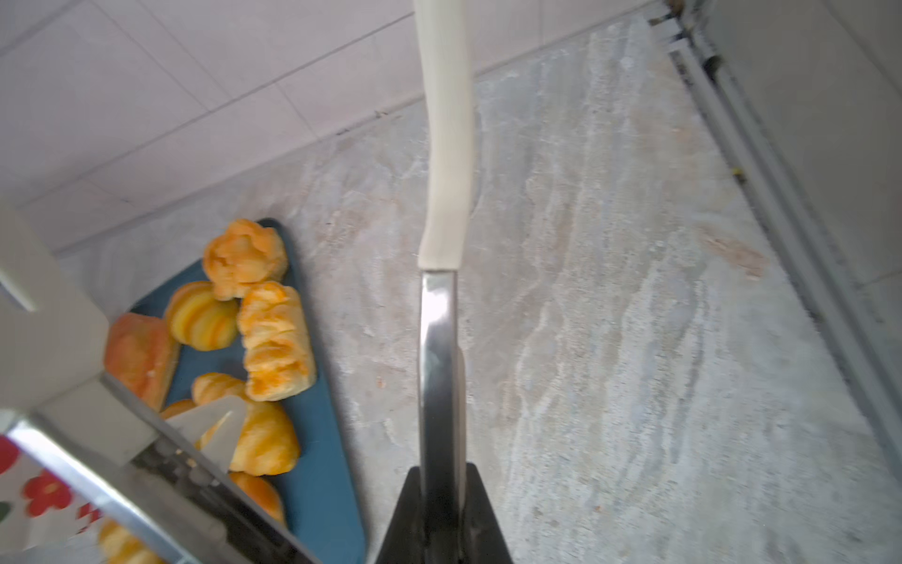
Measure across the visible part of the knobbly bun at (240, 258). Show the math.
Physical span ~ 8.7 cm
Opposite edges: (206, 274), (281, 240)
Span in pixels = sqrt((281 - 206)**2 + (274 - 240)**2) = 82 px
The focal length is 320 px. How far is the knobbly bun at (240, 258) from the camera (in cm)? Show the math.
Distance = focal length * physical span / span in pixels = 320 * 8.7 / 82 = 34.0 cm
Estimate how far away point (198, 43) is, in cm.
33.3
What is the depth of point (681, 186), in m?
0.275
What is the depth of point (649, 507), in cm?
22.4
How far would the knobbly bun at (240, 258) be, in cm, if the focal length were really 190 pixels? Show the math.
Distance = focal length * physical span / span in pixels = 190 * 8.7 / 82 = 20.2 cm
